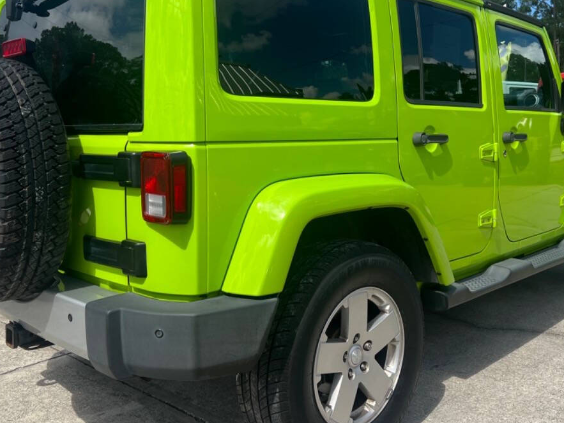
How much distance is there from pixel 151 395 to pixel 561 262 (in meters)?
2.61

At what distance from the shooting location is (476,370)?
11.5 ft

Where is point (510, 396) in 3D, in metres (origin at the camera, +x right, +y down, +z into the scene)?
(1.16, 0.94, 3.18)

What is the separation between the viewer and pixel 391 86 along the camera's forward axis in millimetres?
2818

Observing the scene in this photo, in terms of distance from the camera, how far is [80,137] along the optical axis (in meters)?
2.54

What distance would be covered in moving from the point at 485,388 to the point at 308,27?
2064 millimetres

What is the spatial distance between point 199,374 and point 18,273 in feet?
2.56

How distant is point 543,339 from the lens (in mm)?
3976

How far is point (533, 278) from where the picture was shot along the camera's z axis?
552 cm

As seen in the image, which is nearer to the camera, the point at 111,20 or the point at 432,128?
the point at 111,20

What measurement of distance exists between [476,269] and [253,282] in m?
1.78

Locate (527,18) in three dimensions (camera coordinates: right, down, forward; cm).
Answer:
(163, -128, 407)

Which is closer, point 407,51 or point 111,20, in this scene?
point 111,20

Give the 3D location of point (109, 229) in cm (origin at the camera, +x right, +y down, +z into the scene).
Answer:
(-65, 7, 242)

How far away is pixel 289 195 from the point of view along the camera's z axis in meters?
2.24

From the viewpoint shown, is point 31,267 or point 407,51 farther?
point 407,51

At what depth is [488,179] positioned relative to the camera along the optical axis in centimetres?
345

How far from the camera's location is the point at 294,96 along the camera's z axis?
7.99ft

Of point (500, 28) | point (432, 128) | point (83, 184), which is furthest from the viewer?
point (500, 28)

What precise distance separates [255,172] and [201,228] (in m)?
0.29

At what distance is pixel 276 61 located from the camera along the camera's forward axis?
2.38m

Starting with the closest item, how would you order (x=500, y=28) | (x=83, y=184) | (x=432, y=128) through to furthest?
1. (x=83, y=184)
2. (x=432, y=128)
3. (x=500, y=28)

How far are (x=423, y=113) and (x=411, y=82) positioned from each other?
0.53 ft
